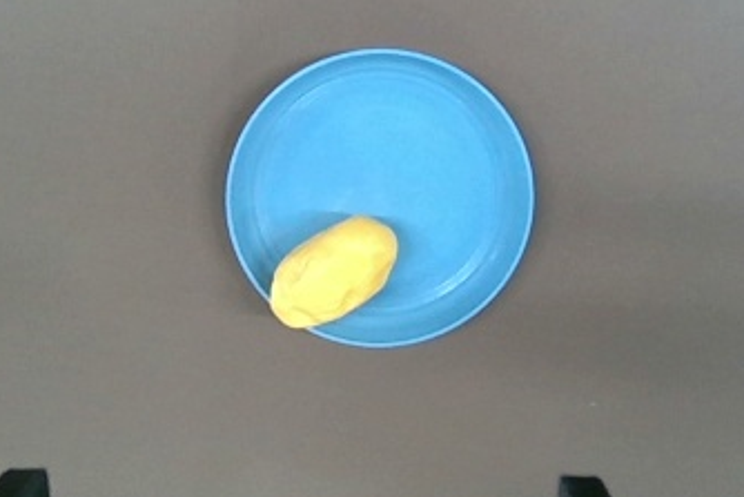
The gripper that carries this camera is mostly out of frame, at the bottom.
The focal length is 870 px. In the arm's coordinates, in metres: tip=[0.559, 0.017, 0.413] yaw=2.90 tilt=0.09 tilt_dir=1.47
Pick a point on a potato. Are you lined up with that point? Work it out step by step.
Potato: at (335, 273)
Where the gripper would land: (337, 143)
Error right in the image ≈ -0.002 m
Error up in the image ≈ -0.073 m
Image right, in the arm's axes = (cos(yaw), sin(yaw)) = (cos(2.90), sin(2.90)) = (-0.971, 0.239)
Image up, in the arm's axes = (-sin(yaw), cos(yaw)) = (-0.239, -0.971)
Move = error right × image right + error up × image up = -0.002 × (-0.971, 0.239) + (-0.073) × (-0.239, -0.971) = (0.019, 0.070) m
New position = tip + move = (0.559, 0.017) + (0.019, 0.070) = (0.578, 0.087) m
Distance to move = √(0.019² + 0.070²) = 0.073 m
Lined up (within 0.02 m)? 0.073 ≥ 0.02, so no
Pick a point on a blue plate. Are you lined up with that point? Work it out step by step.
Blue plate: at (395, 139)
Where the gripper would land: (337, 143)
Error right in the image ≈ 0.038 m
Error up in the image ≈ 0.002 m
Image right, in the arm's axes = (cos(yaw), sin(yaw)) = (cos(2.90), sin(2.90)) = (-0.971, 0.239)
Image up, in the arm's axes = (-sin(yaw), cos(yaw)) = (-0.239, -0.971)
Move = error right × image right + error up × image up = 0.038 × (-0.971, 0.239) + 0.002 × (-0.239, -0.971) = (-0.037, 0.007) m
New position = tip + move = (0.559, 0.017) + (-0.037, 0.007) = (0.522, 0.024) m
Distance to move = √((-0.037)² + 0.007²) = 0.038 m
Lined up (within 0.02 m)? 0.038 ≥ 0.02, so no
